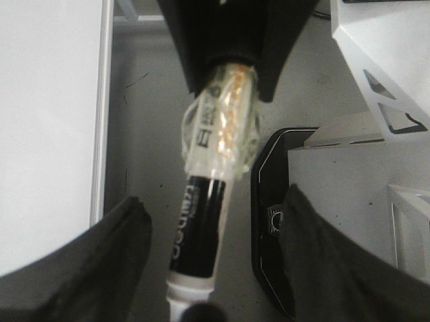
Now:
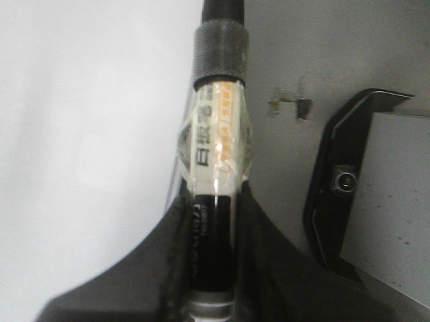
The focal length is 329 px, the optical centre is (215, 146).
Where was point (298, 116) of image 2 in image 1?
hidden
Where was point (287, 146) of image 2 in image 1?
hidden
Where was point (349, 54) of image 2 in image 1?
hidden
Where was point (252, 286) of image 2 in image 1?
on the gripper
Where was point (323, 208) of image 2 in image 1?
[268, 253]
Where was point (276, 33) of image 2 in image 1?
[187, 95]
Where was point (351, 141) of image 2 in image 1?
[276, 181]
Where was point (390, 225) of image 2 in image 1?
hidden
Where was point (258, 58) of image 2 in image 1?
[175, 121]
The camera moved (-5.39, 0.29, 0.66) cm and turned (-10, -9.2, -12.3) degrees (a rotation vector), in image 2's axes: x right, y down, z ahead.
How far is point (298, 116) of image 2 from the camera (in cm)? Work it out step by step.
Same point in image 1: hidden, so can't triangulate
Depth by eye ≈ 100.9 cm
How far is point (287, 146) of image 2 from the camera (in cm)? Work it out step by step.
Same point in image 1: hidden, so can't triangulate
Depth by eye ≈ 101.5 cm
